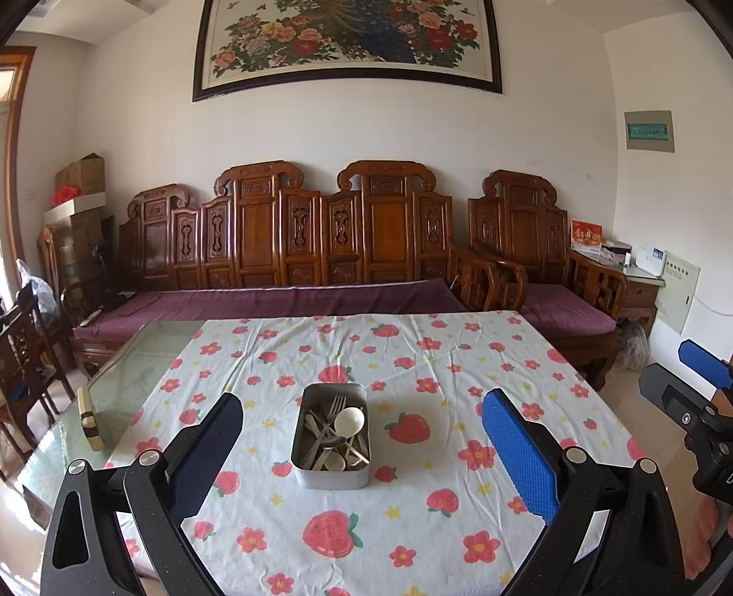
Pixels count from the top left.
Let me know the depth of pixel (519, 268).
A) 0.23 metres B) 1.06 metres C) 0.49 metres D) 2.30 metres
Answer:
B) 1.06 metres
Between pixel (443, 205) and pixel (222, 541), which is at greater depth?
A) pixel (443, 205) B) pixel (222, 541)
Answer:
A) pixel (443, 205)
How far back from the lens is pixel (495, 168)?
A) 1.51 metres B) 2.87 metres
Answer:
A) 1.51 metres
Compute the depth of pixel (542, 159) in camera coordinates.
A) 1.48 metres B) 0.71 metres
Answer:
A) 1.48 metres
Estimate how far from the lens pixel (219, 522) is.
A) 0.62 metres B) 0.31 metres
Answer:
B) 0.31 metres
Report the depth value at pixel (303, 443).
A) 0.48 metres B) 0.32 metres C) 0.22 metres
Answer:
A) 0.48 metres
What's the spatial distance between pixel (519, 268) and pixel (303, 443)?
A) 0.60 metres B) 0.99 metres
Answer:
B) 0.99 metres
